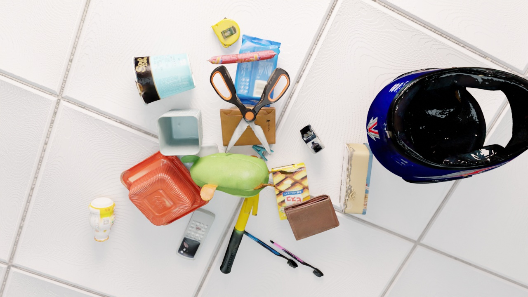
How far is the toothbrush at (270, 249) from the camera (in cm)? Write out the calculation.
Opposite edges: (246, 231), (297, 267)
Actual size across the view ≈ 17.0 cm
Size in pixels = √((297 − 246)² + (267 − 231)²) = 62 px
Focal length ≈ 380 px
Distance = focal length × actual size / size in pixels = 380 × 17.0 / 62 = 104.2 cm
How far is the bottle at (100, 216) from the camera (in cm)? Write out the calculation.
Opposite edges: (101, 197), (101, 241)
Actual size across the view ≈ 11.4 cm
Size in pixels = 241 − 197 = 44 px
Distance = focal length × actual size / size in pixels = 380 × 11.4 / 44 = 98.5 cm
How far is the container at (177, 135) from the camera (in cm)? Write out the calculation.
Opposite edges: (180, 109), (180, 156)
Actual size across the view ≈ 10.8 cm
Size in pixels = 156 − 109 = 47 px
Distance = focal length × actual size / size in pixels = 380 × 10.8 / 47 = 87.3 cm
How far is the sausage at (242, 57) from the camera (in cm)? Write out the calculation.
Opposite edges: (208, 61), (277, 54)
Actual size across the view ≈ 14.9 cm
Size in pixels = √((277 − 208)² + (61 − 54)²) = 69 px
Distance = focal length × actual size / size in pixels = 380 × 14.9 / 69 = 82.1 cm
